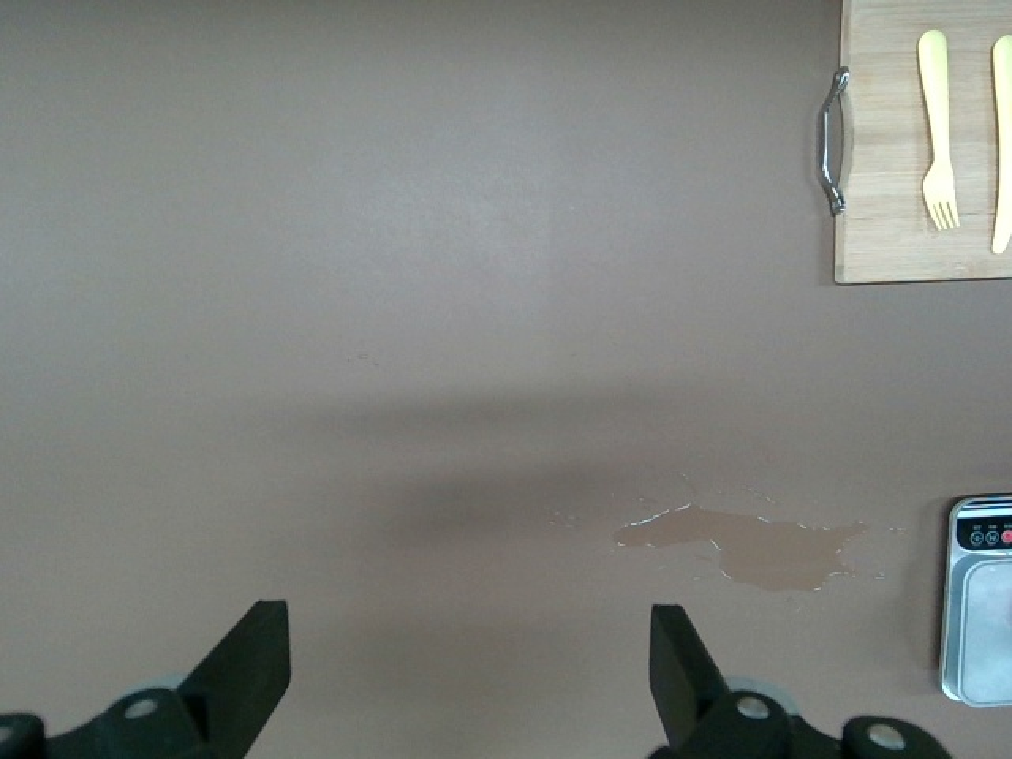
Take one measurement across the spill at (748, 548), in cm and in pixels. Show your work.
Physical size: about 21.8 cm
Opposite edges: (616, 533), (840, 559)
Size in pixels = sqrt((840 - 616)^2 + (559 - 533)^2) = 226 px
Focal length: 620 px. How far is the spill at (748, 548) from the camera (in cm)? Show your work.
Distance = focal length * physical size / size in pixels = 620 * 21.8 / 226 = 59.8 cm
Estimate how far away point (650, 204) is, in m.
0.522
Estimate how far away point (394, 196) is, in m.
0.513
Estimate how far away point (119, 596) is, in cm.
55.8
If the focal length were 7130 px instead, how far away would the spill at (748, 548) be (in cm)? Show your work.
Distance = focal length * physical size / size in pixels = 7130 * 21.8 / 226 = 687.8 cm
